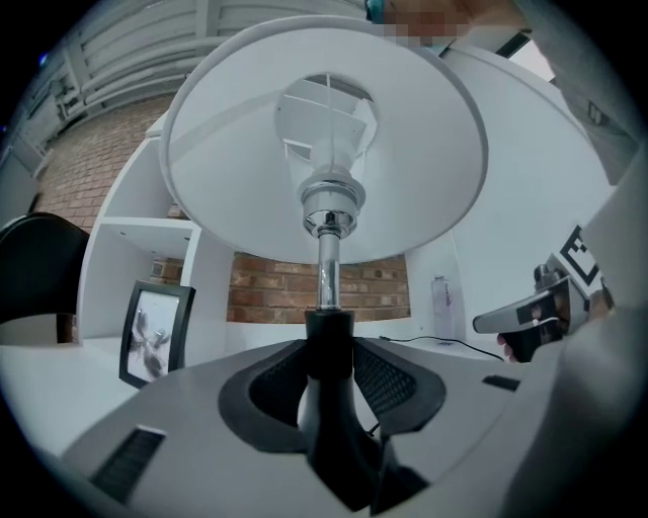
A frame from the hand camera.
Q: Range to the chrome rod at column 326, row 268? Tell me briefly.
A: Approximately 114 mm.
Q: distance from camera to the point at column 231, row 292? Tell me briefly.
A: 450 mm or so.
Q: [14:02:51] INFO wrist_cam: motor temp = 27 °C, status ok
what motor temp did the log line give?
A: the motor temp was 27 °c.
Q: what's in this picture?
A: a fisheye view of a lamp with a white shade held up close to a gripper, with white shelves, a framed picture and a brick wall behind it.
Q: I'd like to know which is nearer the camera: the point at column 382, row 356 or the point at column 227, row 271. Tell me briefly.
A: The point at column 382, row 356 is closest.
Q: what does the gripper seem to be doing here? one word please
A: grasping
